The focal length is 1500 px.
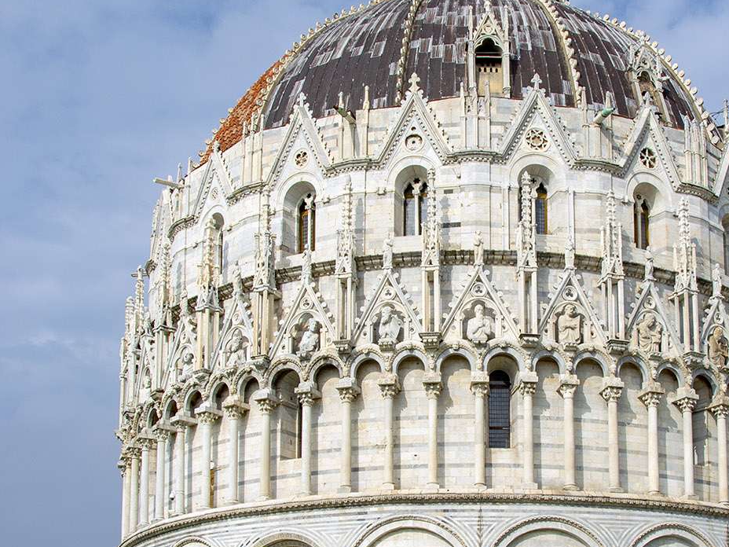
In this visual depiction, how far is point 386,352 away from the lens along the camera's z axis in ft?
125

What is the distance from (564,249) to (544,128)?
365 cm

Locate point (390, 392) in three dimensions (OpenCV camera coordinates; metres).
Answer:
(0.64, 3.00, 37.86)

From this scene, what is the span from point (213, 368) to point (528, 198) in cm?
967

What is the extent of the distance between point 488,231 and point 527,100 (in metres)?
4.02

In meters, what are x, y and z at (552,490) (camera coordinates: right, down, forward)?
(4.67, 5.41, 37.02)

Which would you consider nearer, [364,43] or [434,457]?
[434,457]

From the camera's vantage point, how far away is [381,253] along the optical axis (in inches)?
1576

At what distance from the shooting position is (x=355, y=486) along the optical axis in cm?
3784

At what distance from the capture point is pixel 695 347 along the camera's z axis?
39.5 meters

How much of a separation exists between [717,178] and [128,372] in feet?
61.2

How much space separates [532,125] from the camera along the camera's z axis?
4100 centimetres

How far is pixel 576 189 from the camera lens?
40.5 metres

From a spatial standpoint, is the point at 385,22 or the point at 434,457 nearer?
the point at 434,457

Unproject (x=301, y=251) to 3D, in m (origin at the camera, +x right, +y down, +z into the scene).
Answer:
(-1.75, -0.62, 42.14)

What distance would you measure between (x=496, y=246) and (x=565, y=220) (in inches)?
82.4

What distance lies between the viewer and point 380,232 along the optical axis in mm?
40463

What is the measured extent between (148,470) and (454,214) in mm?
11862

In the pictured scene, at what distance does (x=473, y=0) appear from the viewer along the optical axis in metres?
45.6

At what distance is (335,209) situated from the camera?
4108 cm

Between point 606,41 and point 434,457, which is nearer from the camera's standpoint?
point 434,457
